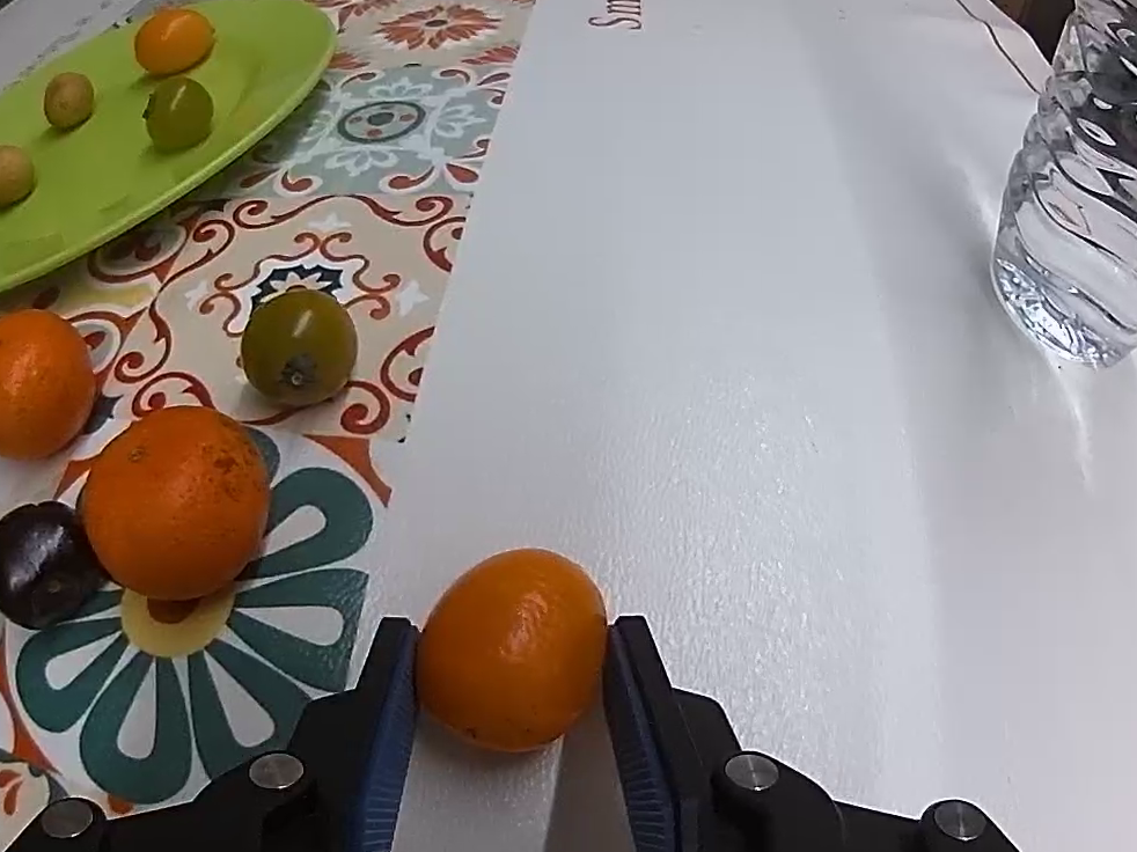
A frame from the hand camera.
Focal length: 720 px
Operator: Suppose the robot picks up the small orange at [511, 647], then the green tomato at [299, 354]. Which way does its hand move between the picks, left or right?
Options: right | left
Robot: left
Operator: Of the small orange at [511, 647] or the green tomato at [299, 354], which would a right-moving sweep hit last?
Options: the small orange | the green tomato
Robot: the small orange
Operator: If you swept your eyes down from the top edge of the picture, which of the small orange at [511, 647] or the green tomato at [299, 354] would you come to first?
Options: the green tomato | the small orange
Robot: the green tomato
